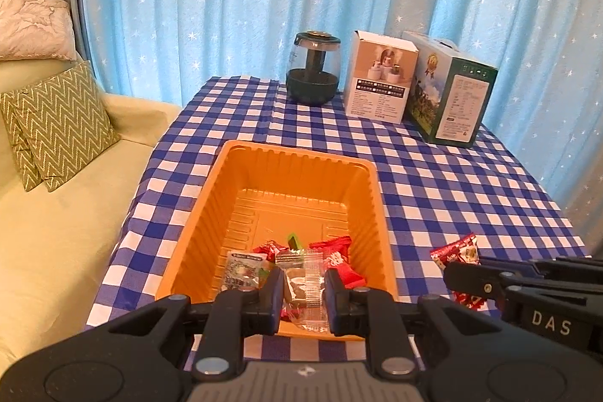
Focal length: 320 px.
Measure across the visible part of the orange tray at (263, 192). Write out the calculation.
Real size: about 22.0 cm
Edge pixels: (186, 222), (384, 218)
Apparent size = sqrt((384 - 186)^2 + (222 - 218)^2) = 198 px
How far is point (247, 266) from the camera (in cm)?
33.3
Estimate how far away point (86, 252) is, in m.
0.714
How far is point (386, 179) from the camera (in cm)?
52.7
